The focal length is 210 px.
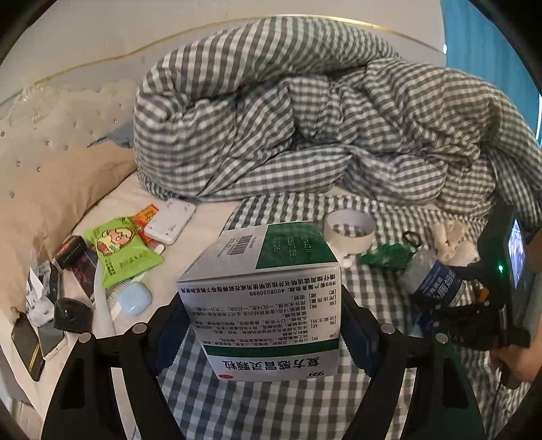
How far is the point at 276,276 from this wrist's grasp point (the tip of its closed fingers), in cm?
4.7

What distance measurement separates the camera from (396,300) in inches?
8.96

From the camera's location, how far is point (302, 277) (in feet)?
0.279

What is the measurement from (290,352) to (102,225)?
0.370 m

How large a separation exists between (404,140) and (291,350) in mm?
419

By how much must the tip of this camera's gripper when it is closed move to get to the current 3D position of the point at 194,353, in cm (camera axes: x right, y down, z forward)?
(-7.7, 10.1, 6.7)

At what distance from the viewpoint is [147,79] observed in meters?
0.199

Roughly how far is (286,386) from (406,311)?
176 mm

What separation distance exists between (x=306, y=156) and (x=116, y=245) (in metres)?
0.368

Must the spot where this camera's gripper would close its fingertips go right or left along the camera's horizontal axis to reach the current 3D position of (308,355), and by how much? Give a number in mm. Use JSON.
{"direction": "right", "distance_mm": 24}

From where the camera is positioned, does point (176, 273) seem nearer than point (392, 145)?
Yes

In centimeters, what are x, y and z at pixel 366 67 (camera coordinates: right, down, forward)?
(22.3, -35.8, 30.6)

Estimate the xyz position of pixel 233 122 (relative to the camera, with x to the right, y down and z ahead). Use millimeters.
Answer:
(-54, -198, 337)

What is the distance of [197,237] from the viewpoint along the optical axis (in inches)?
13.91

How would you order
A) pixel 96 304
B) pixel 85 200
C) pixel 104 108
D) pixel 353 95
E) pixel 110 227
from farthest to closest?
pixel 104 108 → pixel 85 200 → pixel 353 95 → pixel 110 227 → pixel 96 304

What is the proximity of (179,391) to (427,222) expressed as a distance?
499 millimetres

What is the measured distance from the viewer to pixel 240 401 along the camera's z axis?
0.535 ft

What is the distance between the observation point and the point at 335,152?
364 millimetres

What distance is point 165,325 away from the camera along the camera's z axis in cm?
7.5

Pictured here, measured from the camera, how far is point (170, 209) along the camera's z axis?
14.89 inches

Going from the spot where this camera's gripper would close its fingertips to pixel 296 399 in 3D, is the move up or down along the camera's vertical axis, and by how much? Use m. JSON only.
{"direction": "down", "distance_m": 0.138}

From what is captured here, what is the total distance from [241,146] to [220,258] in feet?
0.958

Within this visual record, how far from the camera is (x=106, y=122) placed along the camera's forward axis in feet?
2.641

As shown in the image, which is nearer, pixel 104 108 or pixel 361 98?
pixel 361 98

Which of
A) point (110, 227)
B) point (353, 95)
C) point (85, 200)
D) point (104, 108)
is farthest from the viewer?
point (104, 108)

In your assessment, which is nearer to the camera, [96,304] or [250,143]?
[96,304]

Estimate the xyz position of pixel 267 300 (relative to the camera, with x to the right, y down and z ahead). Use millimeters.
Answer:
(2, 30, 89)
